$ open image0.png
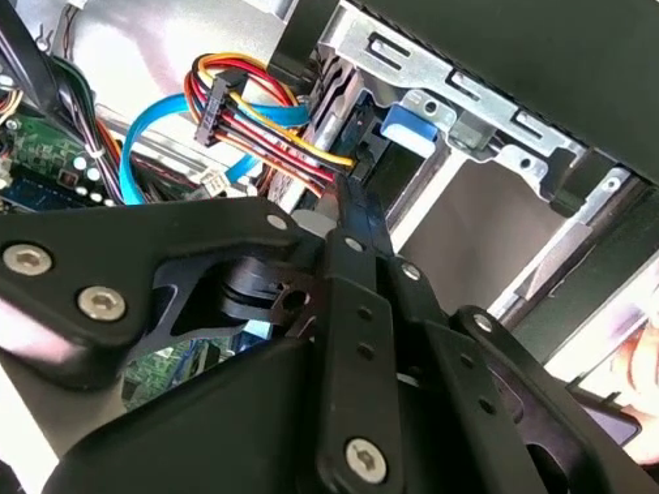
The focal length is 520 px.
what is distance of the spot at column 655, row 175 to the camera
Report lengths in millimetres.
The depth is 149 mm.
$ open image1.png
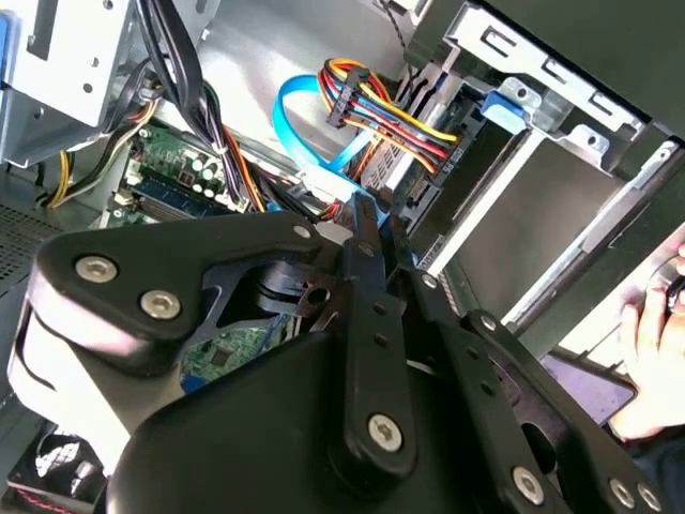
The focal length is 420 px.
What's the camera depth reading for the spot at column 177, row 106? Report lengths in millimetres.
Its depth is about 231 mm.
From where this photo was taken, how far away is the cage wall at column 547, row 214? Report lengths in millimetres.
234 mm, roughly.
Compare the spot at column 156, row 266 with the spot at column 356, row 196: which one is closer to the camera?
Going with the spot at column 156, row 266.
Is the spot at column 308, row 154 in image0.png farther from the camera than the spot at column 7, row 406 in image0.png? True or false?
True
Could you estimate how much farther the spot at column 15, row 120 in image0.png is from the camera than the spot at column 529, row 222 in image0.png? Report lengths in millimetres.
Close to 83 mm.
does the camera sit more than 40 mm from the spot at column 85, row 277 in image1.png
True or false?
True
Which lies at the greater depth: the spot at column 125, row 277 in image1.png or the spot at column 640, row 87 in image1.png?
Probably the spot at column 640, row 87 in image1.png.
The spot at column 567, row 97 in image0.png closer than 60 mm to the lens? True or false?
False
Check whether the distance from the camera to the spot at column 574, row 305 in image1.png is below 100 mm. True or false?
False
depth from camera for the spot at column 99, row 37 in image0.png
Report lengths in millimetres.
Roughly 287 mm.
